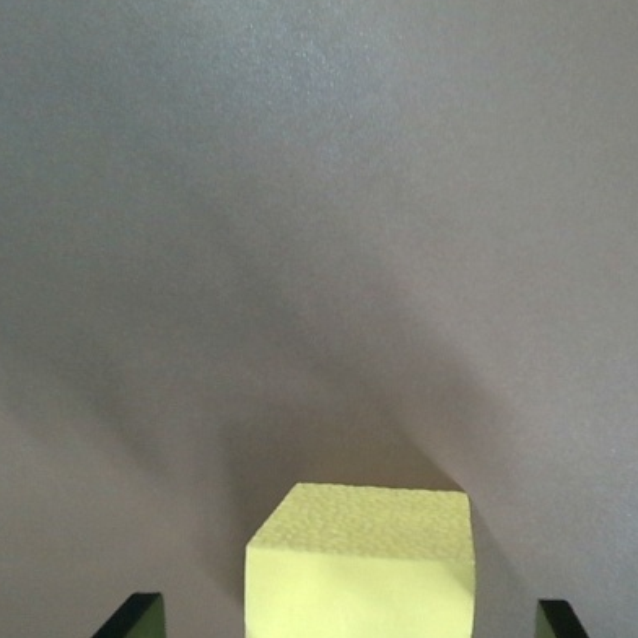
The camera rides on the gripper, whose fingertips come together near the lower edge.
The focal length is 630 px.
whats the distance to the pale yellow-green block at x=358, y=572 from the gripper fingers Answer: 1.8 cm.
